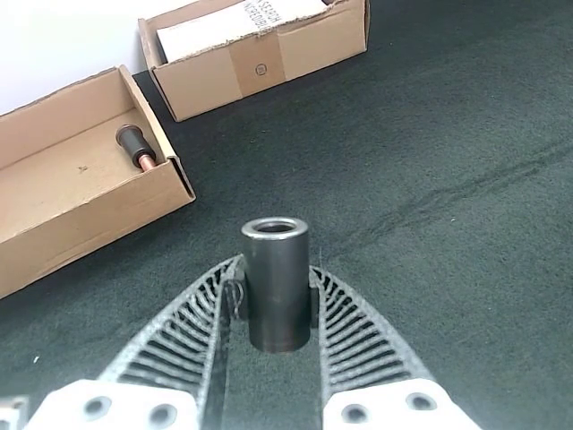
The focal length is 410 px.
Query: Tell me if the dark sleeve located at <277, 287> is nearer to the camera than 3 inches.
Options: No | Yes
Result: No
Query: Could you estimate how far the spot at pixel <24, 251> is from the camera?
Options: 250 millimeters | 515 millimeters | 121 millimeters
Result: 250 millimeters
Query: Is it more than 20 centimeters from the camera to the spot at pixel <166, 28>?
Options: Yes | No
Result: Yes
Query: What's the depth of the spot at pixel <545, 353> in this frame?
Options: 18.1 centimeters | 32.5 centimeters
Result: 18.1 centimeters
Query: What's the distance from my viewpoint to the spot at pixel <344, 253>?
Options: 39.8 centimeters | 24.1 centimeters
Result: 24.1 centimeters
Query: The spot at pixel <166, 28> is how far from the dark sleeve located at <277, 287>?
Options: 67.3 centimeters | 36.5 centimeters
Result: 36.5 centimeters
